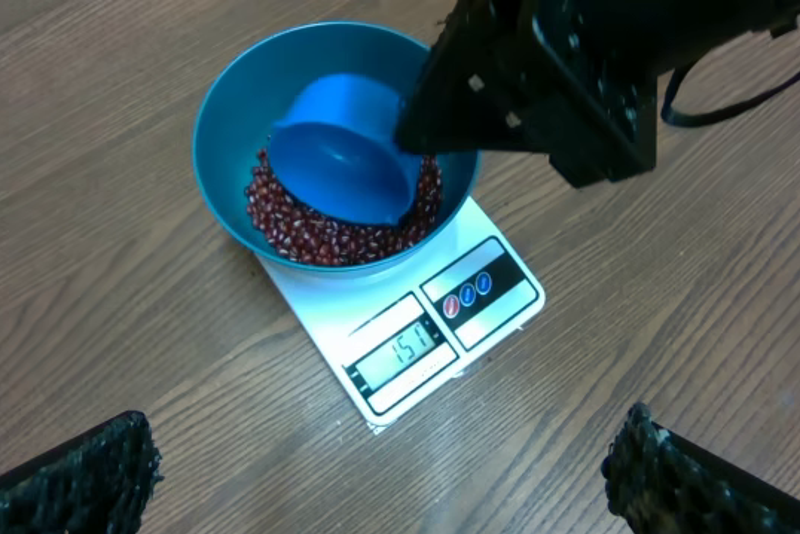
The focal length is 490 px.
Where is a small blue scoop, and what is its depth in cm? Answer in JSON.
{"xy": [345, 170], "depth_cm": 28.0}
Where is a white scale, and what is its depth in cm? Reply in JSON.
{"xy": [405, 322], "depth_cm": 32.7}
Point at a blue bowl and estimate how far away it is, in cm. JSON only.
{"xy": [315, 51], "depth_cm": 31.8}
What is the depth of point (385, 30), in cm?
30.2
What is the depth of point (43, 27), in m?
0.431
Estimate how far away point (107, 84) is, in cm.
41.2
